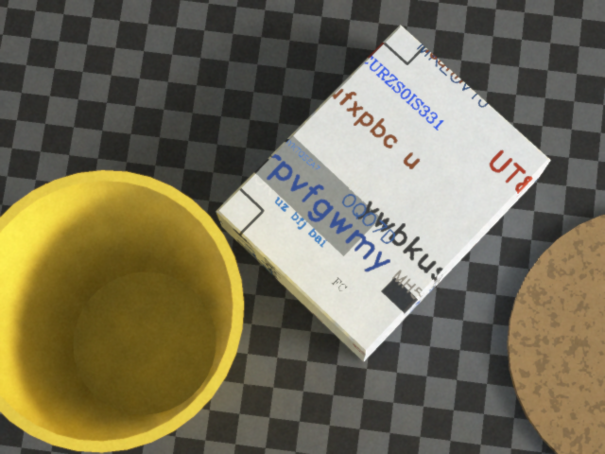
What is the distance between the camera and the cup at (x=112, y=310)? Answer in a sentence. Answer: Looking through the camera, the cup at (x=112, y=310) is about 46.2 centimeters away.
Report the depth value at the box at (x=382, y=191). Answer in a sentence. Answer: In camera coordinates, the box at (x=382, y=191) has a depth of 44.3 centimeters.
Distance of the box at (x=382, y=191) relative to point (x=337, y=175)? Answer in a sentence. Answer: Between point (x=337, y=175) and the box at (x=382, y=191), the distance is 1.5 centimeters.
Looking at this photo, what's the depth of point (x=337, y=175)? Answer in a sentence. Answer: Point (x=337, y=175) appears at a camera distance of 44.4 centimeters.
what is distance of point (x=50, y=173) to the camera
Answer in a sentence. Answer: From the viewpoint of this photo, point (x=50, y=173) is 47.5 centimeters away.
